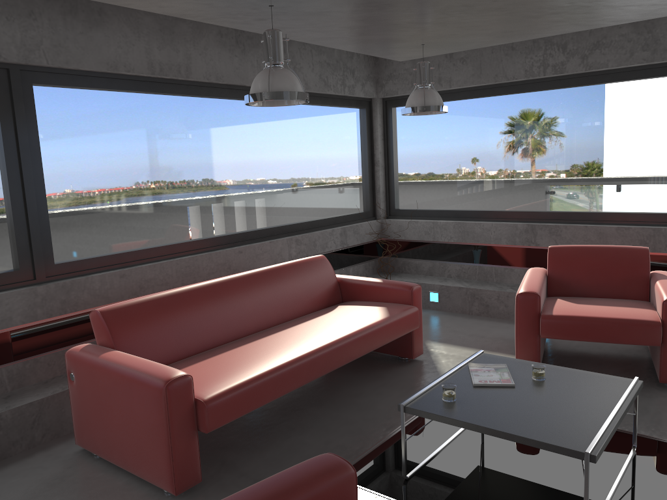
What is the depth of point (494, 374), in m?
3.40
